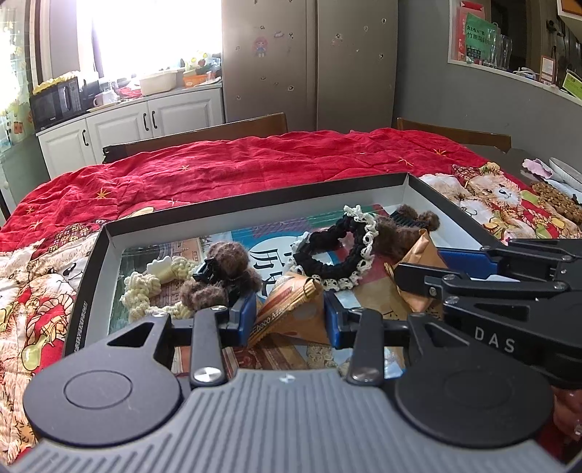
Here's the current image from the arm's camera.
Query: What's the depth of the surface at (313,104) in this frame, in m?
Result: Its depth is about 1.238 meters.
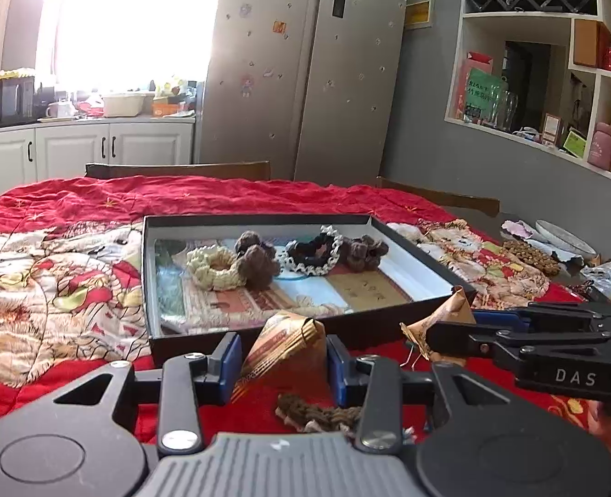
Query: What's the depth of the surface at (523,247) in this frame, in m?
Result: Its depth is about 0.669 meters.
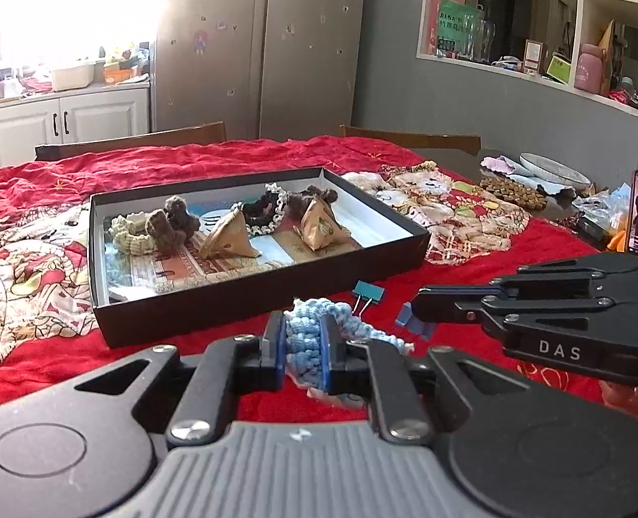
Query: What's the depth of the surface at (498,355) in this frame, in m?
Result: Its depth is about 0.279 meters.
